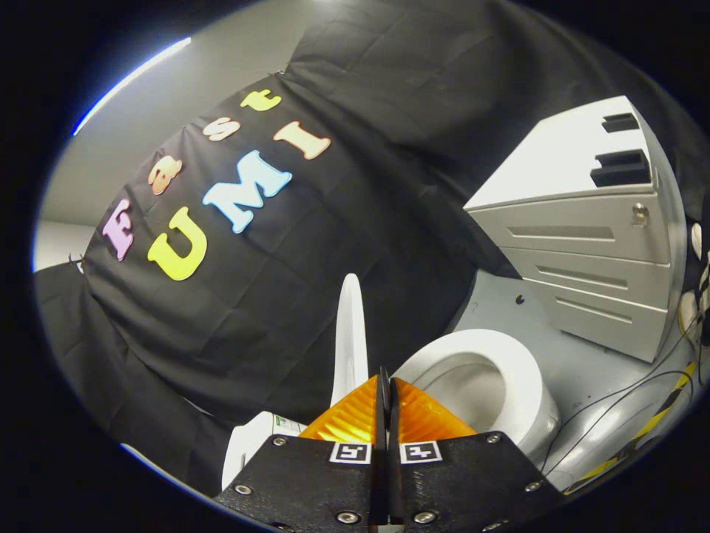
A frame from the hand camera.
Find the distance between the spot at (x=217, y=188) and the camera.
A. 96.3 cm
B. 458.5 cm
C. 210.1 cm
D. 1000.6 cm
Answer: A
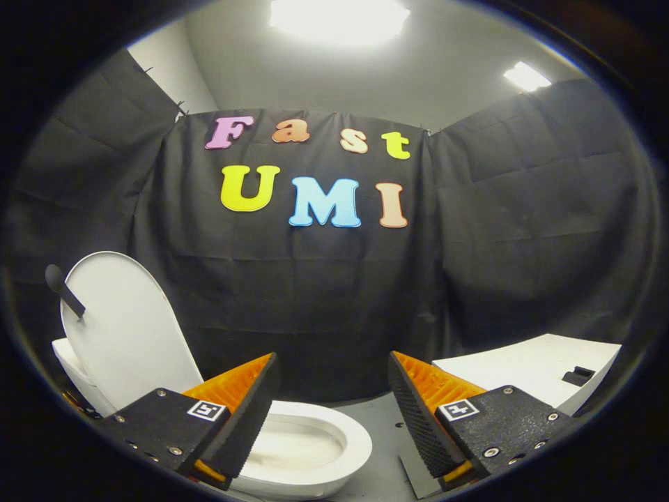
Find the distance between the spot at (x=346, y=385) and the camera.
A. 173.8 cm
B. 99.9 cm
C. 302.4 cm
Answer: B
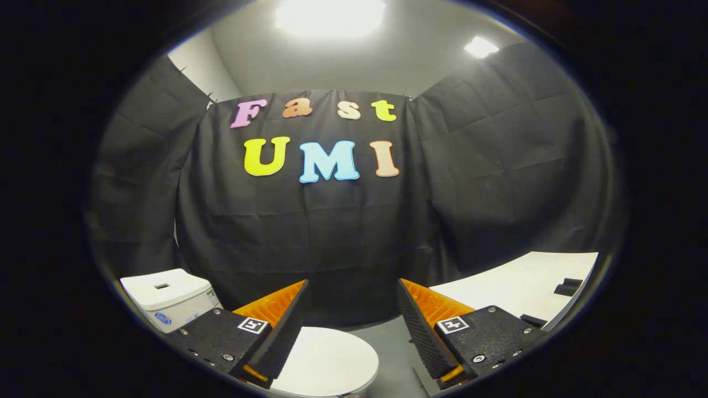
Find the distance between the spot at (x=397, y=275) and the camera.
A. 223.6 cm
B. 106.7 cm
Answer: B
